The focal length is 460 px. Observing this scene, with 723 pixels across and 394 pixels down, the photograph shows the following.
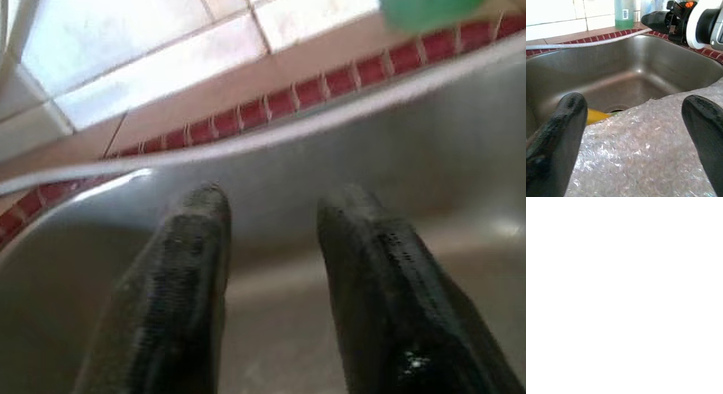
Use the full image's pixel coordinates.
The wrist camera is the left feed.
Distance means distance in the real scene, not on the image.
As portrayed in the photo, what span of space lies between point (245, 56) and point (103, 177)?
14.2 centimetres

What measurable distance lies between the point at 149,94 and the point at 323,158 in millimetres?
168

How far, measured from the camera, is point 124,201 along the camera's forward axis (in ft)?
1.025

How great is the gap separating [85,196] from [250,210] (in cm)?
12.1

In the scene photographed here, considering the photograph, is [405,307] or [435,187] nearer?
[405,307]

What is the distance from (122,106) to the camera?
37.0 cm

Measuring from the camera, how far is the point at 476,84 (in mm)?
239

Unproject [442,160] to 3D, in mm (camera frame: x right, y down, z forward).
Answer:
(108, -22, 275)

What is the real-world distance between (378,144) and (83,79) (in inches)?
9.56

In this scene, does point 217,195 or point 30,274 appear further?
point 30,274

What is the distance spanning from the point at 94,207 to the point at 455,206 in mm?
250

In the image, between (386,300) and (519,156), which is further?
(519,156)

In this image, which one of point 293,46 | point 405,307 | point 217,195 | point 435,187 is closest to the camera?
point 405,307

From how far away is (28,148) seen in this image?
0.396 meters

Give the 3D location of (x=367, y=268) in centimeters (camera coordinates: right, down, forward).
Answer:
(1.6, 1.1, 7.1)

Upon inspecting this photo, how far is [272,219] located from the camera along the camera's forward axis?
31.7cm

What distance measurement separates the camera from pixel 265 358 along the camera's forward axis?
0.336m

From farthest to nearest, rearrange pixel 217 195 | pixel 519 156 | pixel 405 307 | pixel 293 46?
pixel 293 46 → pixel 519 156 → pixel 217 195 → pixel 405 307

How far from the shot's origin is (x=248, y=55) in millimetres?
341

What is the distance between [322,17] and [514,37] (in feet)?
0.426

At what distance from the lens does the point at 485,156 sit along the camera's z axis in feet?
0.869

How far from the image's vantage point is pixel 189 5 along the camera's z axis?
1.040ft

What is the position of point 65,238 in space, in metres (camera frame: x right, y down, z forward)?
(-0.150, 0.032, 0.328)
